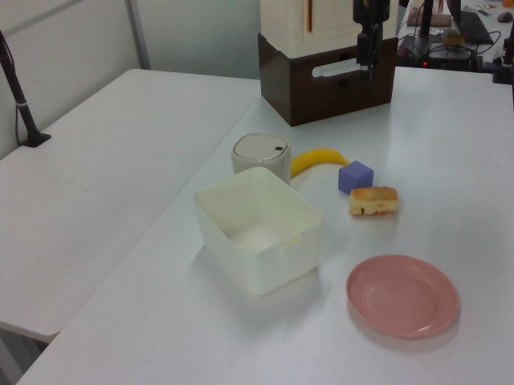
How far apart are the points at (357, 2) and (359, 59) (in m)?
0.112
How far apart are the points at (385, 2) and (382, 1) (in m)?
0.008
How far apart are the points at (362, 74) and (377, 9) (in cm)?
13.5
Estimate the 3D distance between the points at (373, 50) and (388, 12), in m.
0.080
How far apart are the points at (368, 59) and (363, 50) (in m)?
0.022
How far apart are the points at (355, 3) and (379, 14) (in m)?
0.054
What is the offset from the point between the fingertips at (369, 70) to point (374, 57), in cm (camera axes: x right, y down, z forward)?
1.6, -3.7, 2.2
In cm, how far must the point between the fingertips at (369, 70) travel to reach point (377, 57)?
4.6
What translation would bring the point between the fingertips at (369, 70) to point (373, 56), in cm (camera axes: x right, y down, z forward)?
1.4, -3.8, 2.2
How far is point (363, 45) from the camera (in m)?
1.001
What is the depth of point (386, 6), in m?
0.991
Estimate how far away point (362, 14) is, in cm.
99.7
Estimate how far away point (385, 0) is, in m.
0.982
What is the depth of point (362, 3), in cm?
98.5
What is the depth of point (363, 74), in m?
1.048
